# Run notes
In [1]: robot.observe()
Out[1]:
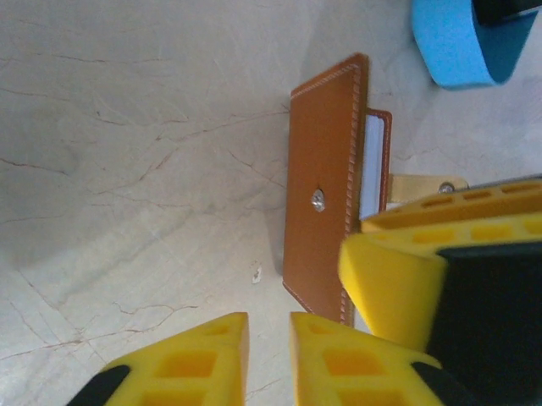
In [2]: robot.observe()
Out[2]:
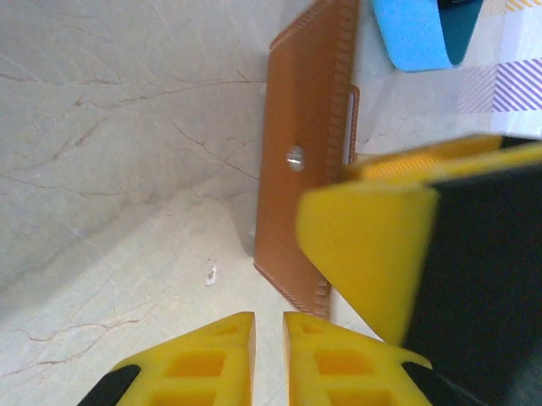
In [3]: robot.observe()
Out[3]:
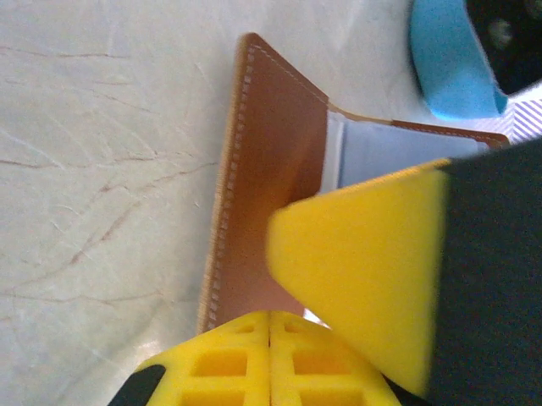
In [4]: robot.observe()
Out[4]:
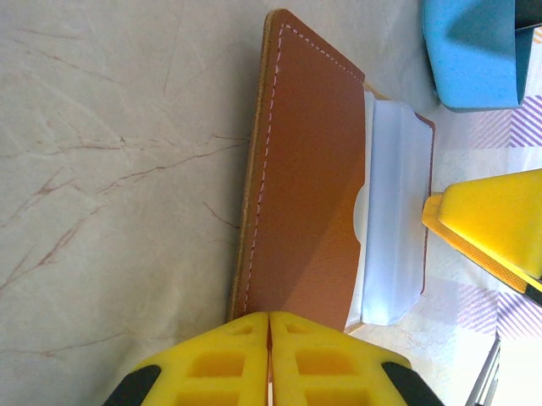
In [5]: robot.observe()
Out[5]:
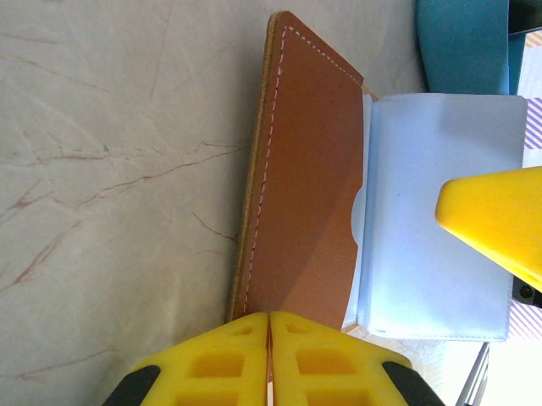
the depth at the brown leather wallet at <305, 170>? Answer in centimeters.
approx. 9.9 centimetres

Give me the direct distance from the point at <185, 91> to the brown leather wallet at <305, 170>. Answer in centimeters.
approx. 4.1 centimetres

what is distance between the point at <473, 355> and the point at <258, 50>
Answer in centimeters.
approx. 55.3 centimetres

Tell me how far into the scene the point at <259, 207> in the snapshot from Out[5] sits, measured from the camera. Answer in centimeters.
approx. 8.6 centimetres

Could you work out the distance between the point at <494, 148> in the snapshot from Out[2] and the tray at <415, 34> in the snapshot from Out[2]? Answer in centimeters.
approx. 15.0 centimetres

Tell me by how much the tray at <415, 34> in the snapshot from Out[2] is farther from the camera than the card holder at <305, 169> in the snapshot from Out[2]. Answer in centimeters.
approx. 9.3 centimetres

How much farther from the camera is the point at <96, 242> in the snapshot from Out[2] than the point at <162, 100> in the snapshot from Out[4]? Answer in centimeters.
4.3 centimetres

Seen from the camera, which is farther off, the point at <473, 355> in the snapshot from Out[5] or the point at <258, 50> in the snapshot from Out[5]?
the point at <473, 355> in the snapshot from Out[5]

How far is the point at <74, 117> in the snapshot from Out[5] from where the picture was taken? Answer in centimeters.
approx. 5.8 centimetres

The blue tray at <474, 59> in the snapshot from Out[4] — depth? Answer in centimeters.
approx. 17.9 centimetres

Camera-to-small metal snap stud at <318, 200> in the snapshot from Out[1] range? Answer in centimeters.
approx. 14.7 centimetres

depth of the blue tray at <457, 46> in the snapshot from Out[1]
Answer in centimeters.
approx. 22.4 centimetres

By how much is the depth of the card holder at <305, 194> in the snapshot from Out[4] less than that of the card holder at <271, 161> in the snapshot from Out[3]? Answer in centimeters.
2.3 centimetres

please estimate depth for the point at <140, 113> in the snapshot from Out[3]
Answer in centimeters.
approx. 8.8 centimetres

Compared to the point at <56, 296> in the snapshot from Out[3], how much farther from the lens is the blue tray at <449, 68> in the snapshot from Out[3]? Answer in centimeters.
approx. 12.4 centimetres

